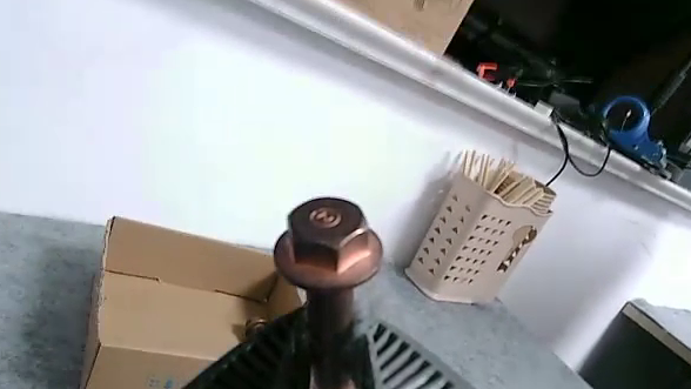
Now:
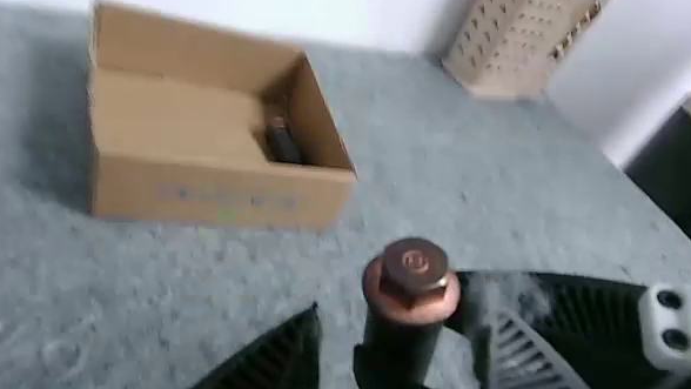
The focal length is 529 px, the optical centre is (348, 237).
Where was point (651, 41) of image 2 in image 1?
[585, 258]
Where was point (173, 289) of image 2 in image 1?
out of view
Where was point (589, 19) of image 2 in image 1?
[529, 241]
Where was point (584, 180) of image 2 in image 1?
[542, 381]
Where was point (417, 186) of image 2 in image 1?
hidden
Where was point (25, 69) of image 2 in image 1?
[35, 271]
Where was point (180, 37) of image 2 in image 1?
[178, 246]
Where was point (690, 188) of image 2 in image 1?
out of view
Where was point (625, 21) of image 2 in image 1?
[560, 242]
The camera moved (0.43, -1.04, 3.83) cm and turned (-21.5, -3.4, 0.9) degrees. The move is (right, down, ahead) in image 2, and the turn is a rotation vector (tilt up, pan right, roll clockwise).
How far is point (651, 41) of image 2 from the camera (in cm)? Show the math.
Same point in image 1: (585, 258)
Lens distortion: small
Without the rotation = (585, 258) rotated by (21.5, 3.4, -0.9) degrees = (639, 45)
Disparity in x = 639 - 651 = -12 px
Pixels from centre = 639 - 348 = 291 px
Depth = (focal length · move right - pixels from centre · move ahead) / disparity = (529 · 0.43 - 291 · 3.83) / (-12) = (227.47 - 1114.53) / (-12) = -887.06 / (-12) = 73.9 cm
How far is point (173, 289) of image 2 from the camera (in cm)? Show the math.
Same point in image 1: out of view, so can't triangulate
Estimated depth ≈ 28.2 cm
